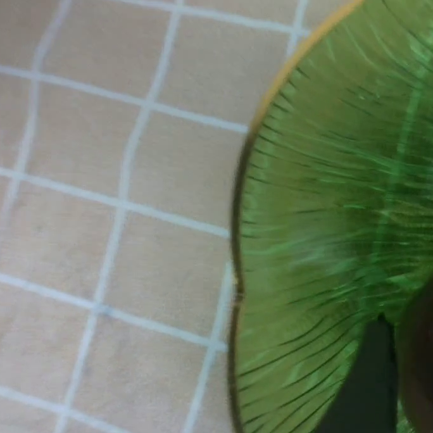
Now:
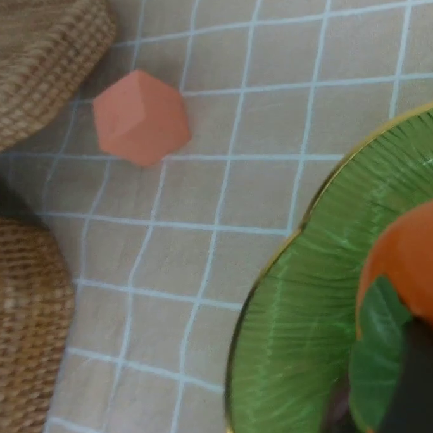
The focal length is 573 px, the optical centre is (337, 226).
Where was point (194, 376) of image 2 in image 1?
[136, 207]
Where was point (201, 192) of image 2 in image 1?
out of view
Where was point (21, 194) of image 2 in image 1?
out of view
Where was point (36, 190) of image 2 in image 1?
out of view
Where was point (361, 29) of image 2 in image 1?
out of view
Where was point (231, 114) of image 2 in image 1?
out of view
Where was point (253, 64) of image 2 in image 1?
out of view
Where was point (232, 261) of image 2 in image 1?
[209, 60]
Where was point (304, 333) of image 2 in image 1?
[337, 156]
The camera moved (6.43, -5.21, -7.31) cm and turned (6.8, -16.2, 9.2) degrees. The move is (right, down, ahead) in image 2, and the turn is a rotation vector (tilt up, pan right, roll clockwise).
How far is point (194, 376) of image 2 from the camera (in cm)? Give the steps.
Match in image 1: (136, 207)
Lens distortion: small
Without the rotation = (136, 207) rotated by (-6.8, 16.2, -9.2) degrees = (309, 293)
Parallax in x = 309 - 194 = 115 px
Pixels from centre = 309 - 337 = -28 px
Depth = (focal length * move right - pixels from centre * move ahead) / parallax = (573 * 6.43 - (-28) * (-7.31)) / 115 = (3684.39 - 204.68) / 115 = 3479.71 / 115 = 30.3 cm
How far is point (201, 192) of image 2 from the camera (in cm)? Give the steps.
Match in image 1: out of view, so can't triangulate
Estimated depth: about 33.2 cm
